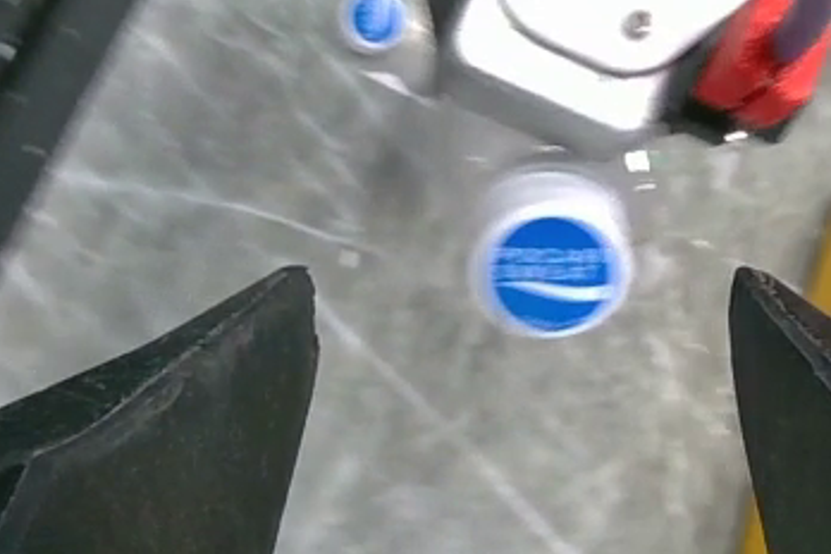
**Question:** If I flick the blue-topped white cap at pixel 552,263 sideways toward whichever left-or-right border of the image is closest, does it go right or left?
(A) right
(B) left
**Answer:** A

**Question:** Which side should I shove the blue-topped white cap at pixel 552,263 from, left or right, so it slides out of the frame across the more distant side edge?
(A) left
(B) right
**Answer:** B

